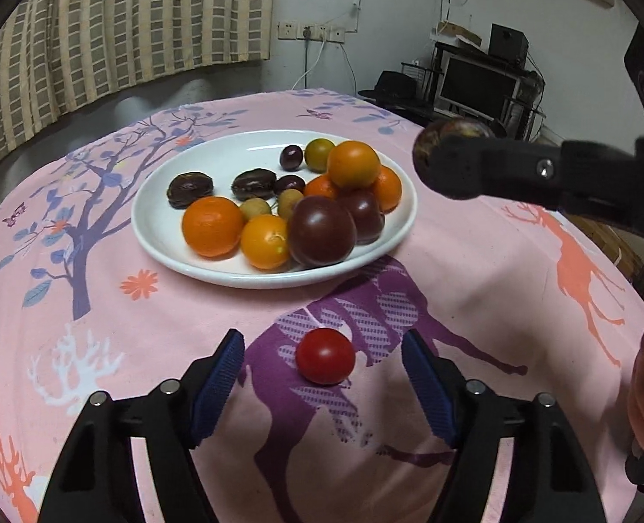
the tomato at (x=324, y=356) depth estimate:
12.5 cm
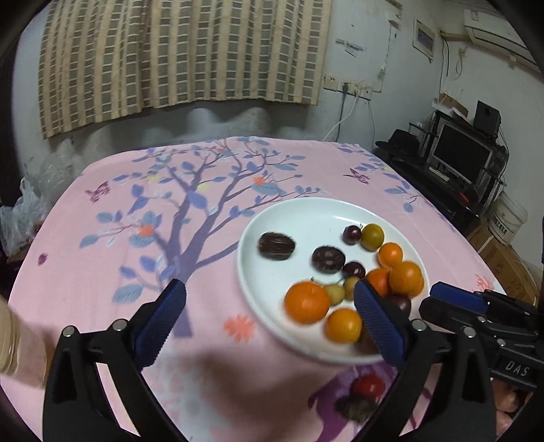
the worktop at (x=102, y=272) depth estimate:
20.8 cm
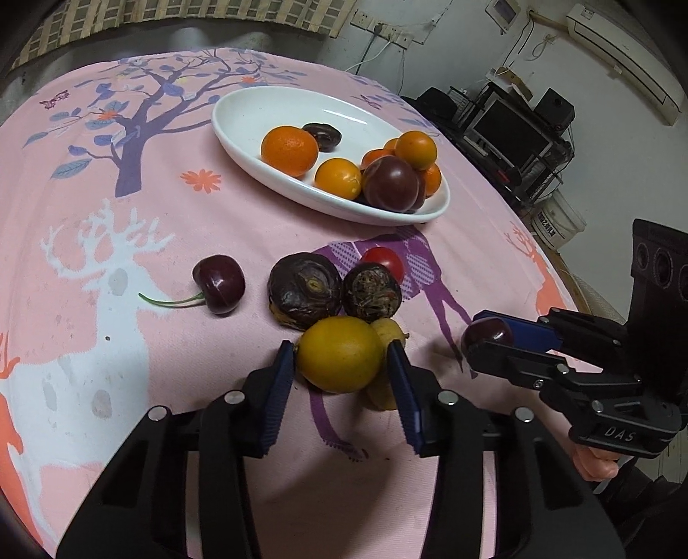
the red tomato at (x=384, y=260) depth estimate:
16.4 cm
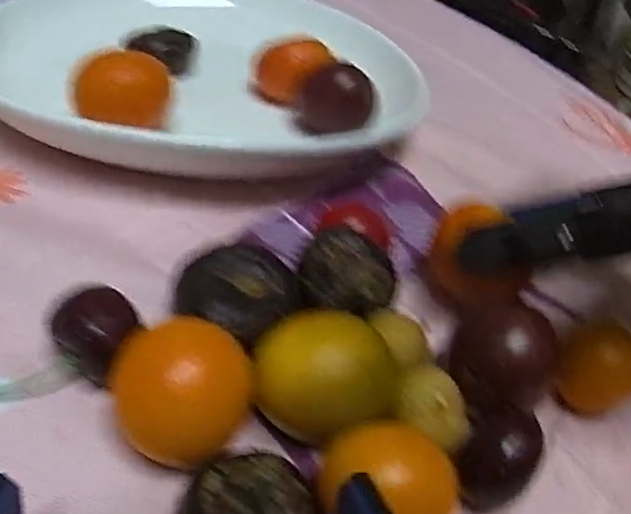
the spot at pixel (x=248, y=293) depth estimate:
17.7 cm
